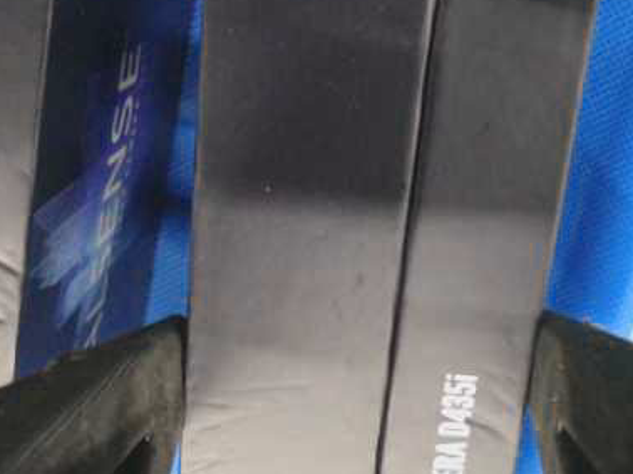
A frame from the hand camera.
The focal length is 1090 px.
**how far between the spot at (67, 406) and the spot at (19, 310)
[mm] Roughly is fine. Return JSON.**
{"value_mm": 58}

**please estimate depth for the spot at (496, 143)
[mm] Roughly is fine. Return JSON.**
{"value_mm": 139}

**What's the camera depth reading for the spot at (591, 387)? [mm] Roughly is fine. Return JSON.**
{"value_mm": 127}

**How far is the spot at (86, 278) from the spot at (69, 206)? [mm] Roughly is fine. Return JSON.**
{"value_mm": 24}

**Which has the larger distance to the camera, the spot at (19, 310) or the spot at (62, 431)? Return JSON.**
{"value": "spot at (19, 310)"}

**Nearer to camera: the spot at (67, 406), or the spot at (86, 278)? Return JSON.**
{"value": "spot at (67, 406)"}

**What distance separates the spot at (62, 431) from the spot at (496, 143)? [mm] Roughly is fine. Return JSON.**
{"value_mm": 65}

